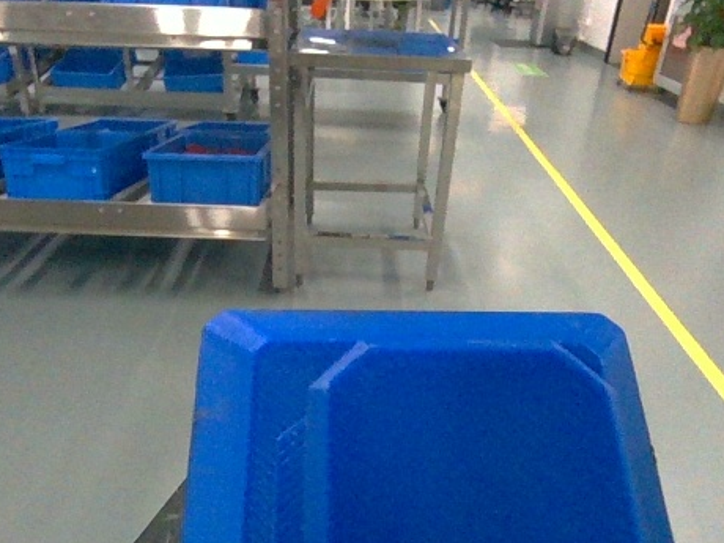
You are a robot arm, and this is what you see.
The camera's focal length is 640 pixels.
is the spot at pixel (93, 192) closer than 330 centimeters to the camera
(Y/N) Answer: Y
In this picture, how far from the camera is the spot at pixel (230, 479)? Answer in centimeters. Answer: 6.0 centimeters
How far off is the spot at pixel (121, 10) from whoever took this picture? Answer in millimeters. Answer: 1670 millimeters
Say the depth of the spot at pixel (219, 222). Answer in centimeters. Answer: 194.2 centimeters
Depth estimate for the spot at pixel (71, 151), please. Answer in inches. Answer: 75.2 inches
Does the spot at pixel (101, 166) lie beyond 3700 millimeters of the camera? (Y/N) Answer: N
